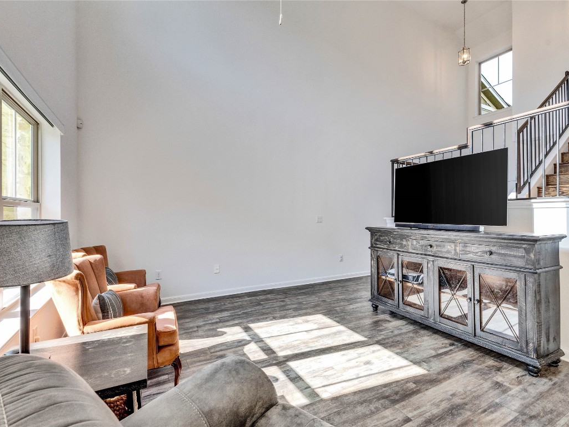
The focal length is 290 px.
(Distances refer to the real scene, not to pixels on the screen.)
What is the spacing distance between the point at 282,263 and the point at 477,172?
295cm

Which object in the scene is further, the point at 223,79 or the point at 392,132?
the point at 392,132

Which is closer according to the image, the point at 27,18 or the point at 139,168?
the point at 27,18

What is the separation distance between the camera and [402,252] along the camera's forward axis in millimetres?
3203

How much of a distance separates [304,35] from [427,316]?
4549 mm

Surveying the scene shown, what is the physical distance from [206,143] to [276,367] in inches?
121

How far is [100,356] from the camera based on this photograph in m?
1.32

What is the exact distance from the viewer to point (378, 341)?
2.76 meters

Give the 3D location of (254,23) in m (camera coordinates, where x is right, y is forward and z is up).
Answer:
(-0.46, 4.48, 2.90)

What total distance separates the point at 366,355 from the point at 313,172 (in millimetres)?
3132

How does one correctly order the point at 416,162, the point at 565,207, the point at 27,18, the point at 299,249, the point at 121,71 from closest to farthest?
the point at 27,18
the point at 565,207
the point at 121,71
the point at 299,249
the point at 416,162

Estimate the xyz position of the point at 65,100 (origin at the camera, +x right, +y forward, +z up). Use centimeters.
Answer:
(-227, 301, 117)

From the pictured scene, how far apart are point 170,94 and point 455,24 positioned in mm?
6391

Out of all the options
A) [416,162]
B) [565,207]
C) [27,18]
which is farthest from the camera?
[416,162]

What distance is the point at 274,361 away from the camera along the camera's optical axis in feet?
7.94

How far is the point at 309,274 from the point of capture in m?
4.93

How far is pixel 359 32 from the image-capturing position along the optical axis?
538 centimetres

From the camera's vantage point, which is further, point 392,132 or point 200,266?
point 392,132

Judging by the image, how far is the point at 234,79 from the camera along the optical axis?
14.3 ft

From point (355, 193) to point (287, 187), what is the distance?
141 centimetres

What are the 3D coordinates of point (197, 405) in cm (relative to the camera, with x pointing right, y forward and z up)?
(-26, 87, -57)

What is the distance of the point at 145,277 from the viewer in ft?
11.1

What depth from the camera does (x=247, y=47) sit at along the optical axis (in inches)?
174
